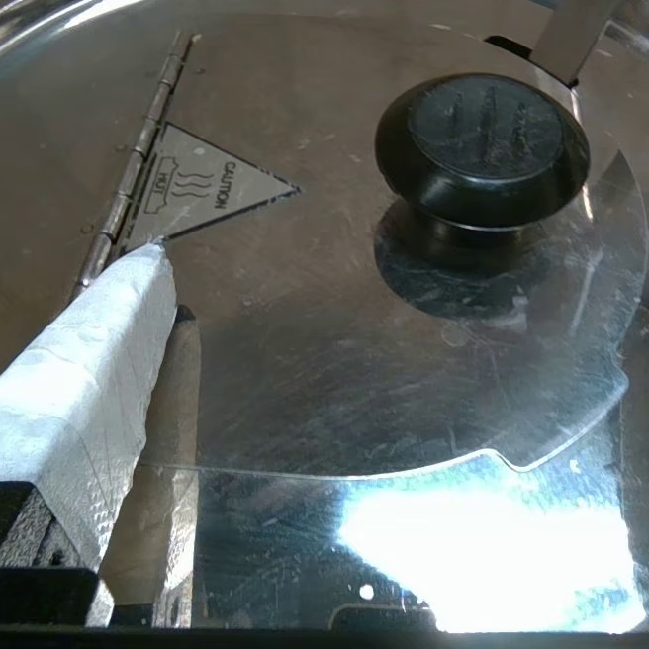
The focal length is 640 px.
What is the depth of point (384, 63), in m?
0.179
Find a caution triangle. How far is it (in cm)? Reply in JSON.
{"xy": [206, 188], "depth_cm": 15.3}
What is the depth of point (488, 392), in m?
0.124
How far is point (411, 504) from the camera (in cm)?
11.3
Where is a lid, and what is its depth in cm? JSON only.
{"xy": [344, 373], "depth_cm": 12.6}
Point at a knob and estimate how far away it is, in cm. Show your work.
Position in the image: (483, 148)
Edges: (375, 136), (588, 167)
Apparent size = sqrt((588 - 375)^2 + (167 - 136)^2) = 215 px
Actual size ≈ 4.4 cm
Depth = focal length * actual size / apparent size = 640 * 4.4 / 215 = 13.1 cm
